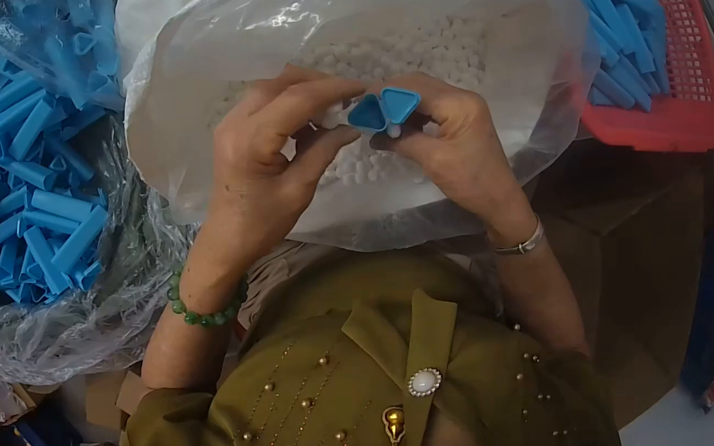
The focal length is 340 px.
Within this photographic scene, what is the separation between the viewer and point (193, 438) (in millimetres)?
169

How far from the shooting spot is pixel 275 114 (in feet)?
0.534

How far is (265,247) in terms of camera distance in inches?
7.76

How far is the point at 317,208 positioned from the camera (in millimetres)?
310

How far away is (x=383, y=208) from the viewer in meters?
0.304

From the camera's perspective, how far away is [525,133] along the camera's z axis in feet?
0.912

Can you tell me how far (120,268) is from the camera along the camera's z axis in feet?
1.079

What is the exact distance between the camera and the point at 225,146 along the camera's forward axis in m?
0.158

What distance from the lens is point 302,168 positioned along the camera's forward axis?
7.40 inches

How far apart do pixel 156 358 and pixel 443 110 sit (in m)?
0.294

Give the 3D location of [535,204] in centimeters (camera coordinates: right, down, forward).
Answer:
(33.4, -3.8, 56.6)

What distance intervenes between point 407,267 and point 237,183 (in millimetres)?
205

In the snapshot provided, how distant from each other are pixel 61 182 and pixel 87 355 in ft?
0.783

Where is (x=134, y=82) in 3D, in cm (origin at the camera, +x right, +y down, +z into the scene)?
(-12.7, -8.7, 15.6)

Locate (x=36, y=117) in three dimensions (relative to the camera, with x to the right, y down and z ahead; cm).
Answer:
(-32.7, -12.2, 22.3)

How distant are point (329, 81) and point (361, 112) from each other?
0.222 feet
